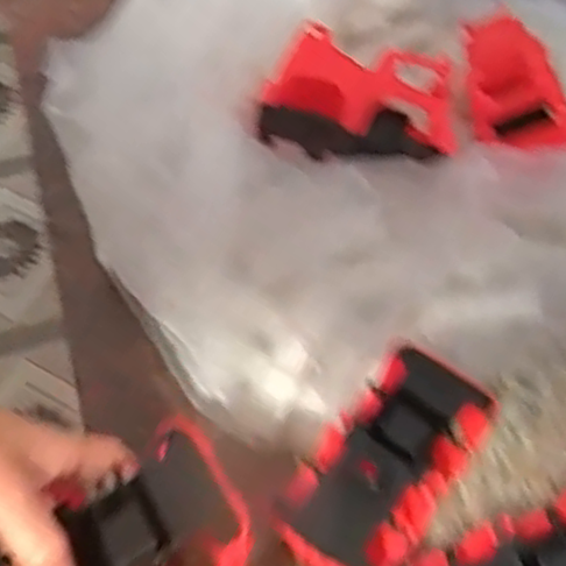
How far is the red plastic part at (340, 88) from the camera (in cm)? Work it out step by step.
Opposite edges: (262, 89), (456, 141)
Real size ≈ 16.1 cm
Apparent size = √((456 - 262)² + (141 - 89)²) = 201 px
Focal length ≈ 810 px
Distance = focal length · real size / apparent size = 810 · 16.1 / 201 = 64.9 cm
